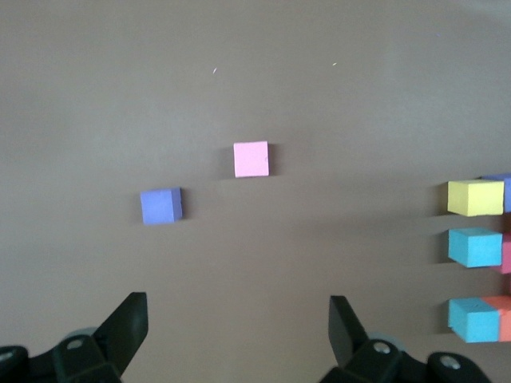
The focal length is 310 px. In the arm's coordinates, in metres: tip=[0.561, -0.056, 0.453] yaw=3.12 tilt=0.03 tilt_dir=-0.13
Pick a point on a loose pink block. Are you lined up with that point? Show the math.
Loose pink block: pixel (251, 159)
Going straight down, the gripper lands at: (259, 206)
Error right in the picture ≈ -0.012 m
Error up in the picture ≈ 0.091 m
Picture right, in the arm's axes = (cos(yaw), sin(yaw)) = (cos(3.12), sin(3.12)) = (-1.000, 0.022)
Picture up, in the arm's axes = (-sin(yaw), cos(yaw)) = (-0.022, -1.000)
Move = error right × picture right + error up × picture up = -0.012 × (-1.000, 0.022) + 0.091 × (-0.022, -1.000) = (0.010, -0.091) m
Goal = tip + move = (0.561, -0.056) + (0.010, -0.091) = (0.571, -0.147) m
Length of the move = √(0.010² + (-0.091)²) = 0.092 m
Lined up (within 0.02 m)? 0.092 ≥ 0.02, so no
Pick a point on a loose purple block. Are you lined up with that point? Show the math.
Loose purple block: pixel (160, 206)
Going straight down, the gripper lands at: (259, 206)
Error right in the picture ≈ -0.179 m
Error up in the picture ≈ 0.010 m
Picture right, in the arm's axes = (cos(yaw), sin(yaw)) = (cos(3.12), sin(3.12)) = (-1.000, 0.022)
Picture up, in the arm's axes = (-sin(yaw), cos(yaw)) = (-0.022, -1.000)
Move = error right × picture right + error up × picture up = -0.179 × (-1.000, 0.022) + 0.010 × (-0.022, -1.000) = (0.179, -0.014) m
Goal = tip + move = (0.561, -0.056) + (0.179, -0.014) = (0.740, -0.070) m
Length of the move = √(0.179² + (-0.014)²) = 0.180 m
Lined up (within 0.02 m)? 0.180 ≥ 0.02, so no
